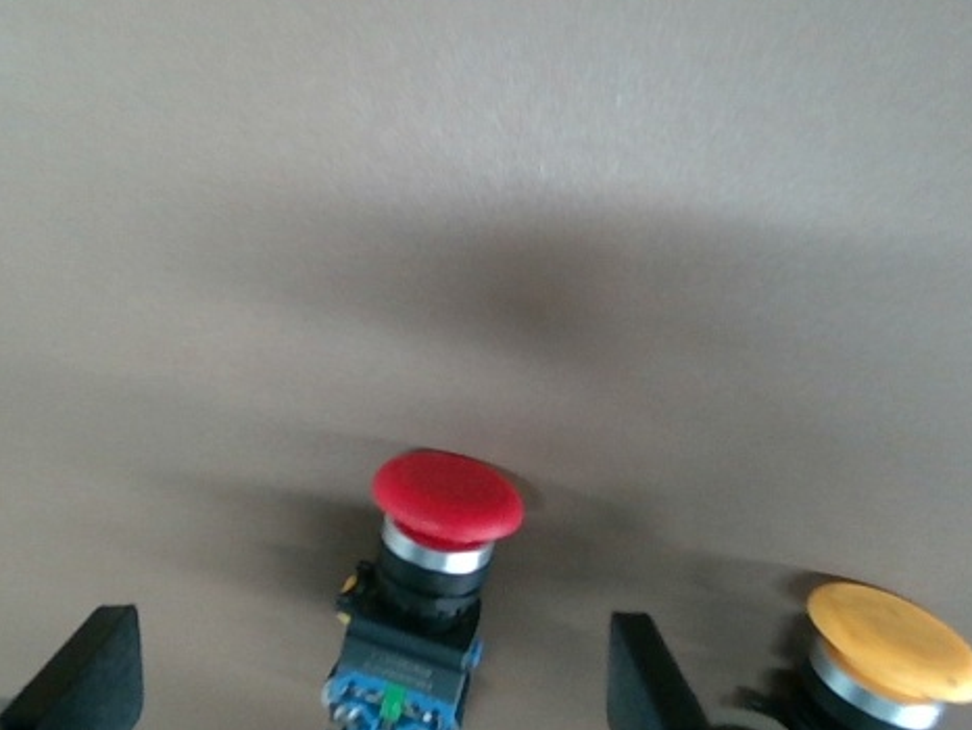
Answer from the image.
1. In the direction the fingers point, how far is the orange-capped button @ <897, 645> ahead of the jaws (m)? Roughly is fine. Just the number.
0.03
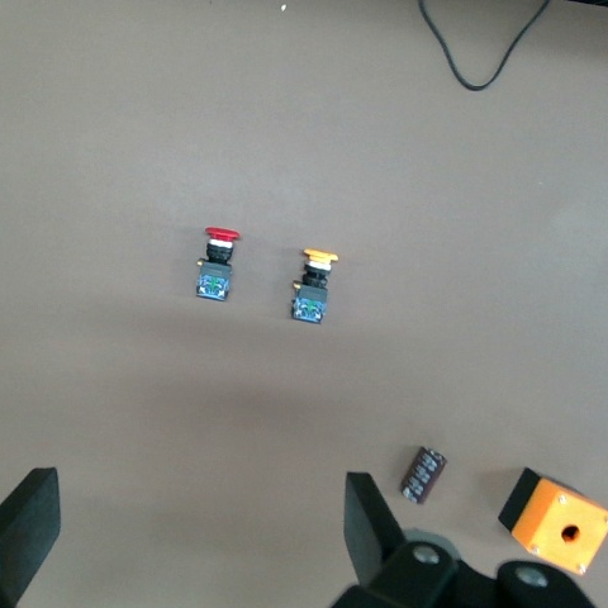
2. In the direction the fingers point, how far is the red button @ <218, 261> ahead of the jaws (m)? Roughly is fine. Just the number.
0.40
